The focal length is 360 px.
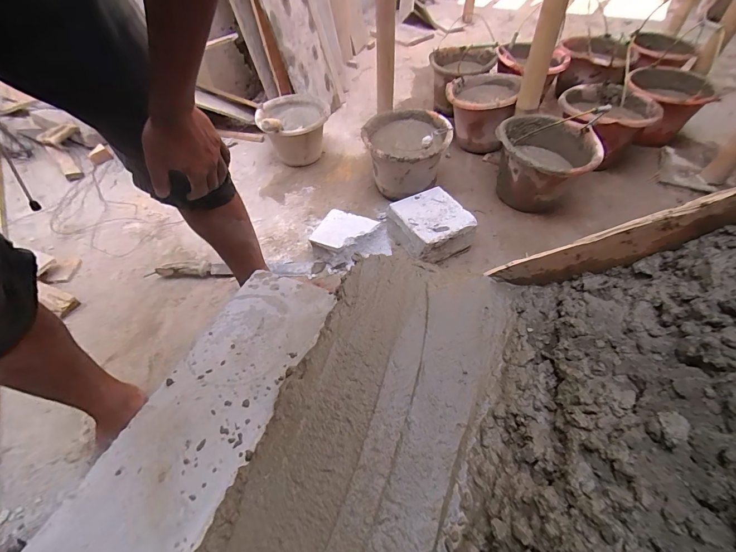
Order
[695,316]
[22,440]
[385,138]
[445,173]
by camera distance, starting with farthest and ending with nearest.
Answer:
1. [445,173]
2. [385,138]
3. [22,440]
4. [695,316]

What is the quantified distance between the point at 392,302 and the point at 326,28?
155.8 centimetres

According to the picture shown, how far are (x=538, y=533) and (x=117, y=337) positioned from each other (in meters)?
0.934

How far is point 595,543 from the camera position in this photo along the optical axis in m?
0.326

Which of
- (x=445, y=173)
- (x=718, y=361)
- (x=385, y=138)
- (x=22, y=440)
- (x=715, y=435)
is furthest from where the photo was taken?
(x=445, y=173)

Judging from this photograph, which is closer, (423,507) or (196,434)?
(423,507)

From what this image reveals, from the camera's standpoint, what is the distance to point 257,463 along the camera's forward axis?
479 mm

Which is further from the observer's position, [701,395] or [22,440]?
[22,440]

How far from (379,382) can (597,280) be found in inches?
14.87

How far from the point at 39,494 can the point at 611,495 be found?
2.948 feet

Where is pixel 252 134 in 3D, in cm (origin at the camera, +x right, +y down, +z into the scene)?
(-46.9, -57.5, 147.6)

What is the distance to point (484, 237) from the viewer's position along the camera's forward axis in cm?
111.1

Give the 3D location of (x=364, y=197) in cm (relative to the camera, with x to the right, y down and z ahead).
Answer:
(-1.1, -27.2, 125.1)

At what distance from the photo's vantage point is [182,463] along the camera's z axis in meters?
0.516

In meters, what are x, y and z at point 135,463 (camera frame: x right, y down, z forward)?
(-0.333, 0.268, 0.519)

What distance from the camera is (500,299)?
648mm

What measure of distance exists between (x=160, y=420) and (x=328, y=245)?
56.1 centimetres

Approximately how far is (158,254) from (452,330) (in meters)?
0.898

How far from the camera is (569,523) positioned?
1.121 feet

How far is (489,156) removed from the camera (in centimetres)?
143.3

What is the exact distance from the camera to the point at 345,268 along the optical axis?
1.002m

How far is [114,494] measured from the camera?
0.495m

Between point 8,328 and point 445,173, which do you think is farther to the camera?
point 445,173
